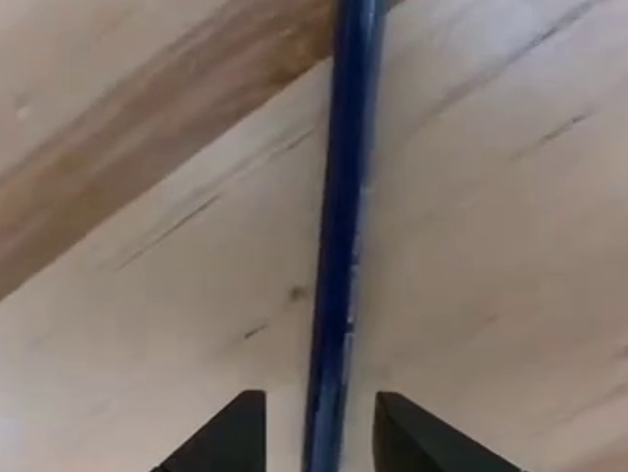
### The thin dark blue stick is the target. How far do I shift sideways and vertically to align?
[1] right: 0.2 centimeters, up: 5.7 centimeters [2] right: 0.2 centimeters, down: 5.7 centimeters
1

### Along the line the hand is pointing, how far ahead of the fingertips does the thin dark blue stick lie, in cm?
0.8 centimeters.

